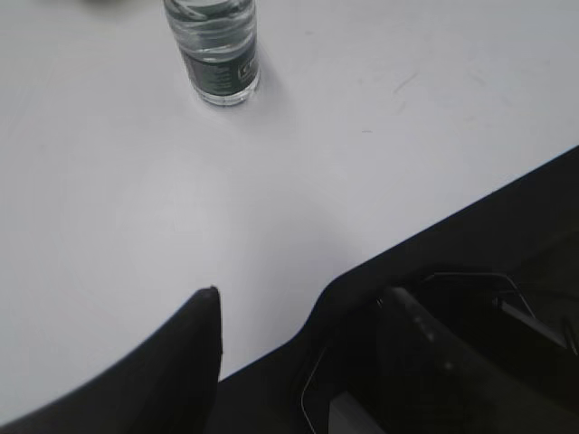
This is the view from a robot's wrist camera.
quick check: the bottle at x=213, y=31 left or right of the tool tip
That's left.
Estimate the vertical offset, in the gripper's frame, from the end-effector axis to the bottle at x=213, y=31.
Shift 74 mm up.
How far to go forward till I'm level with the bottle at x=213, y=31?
Approximately 203 mm.
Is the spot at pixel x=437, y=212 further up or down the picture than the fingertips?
In the picture, the spot at pixel x=437, y=212 appears further up.
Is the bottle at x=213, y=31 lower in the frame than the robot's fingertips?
No.
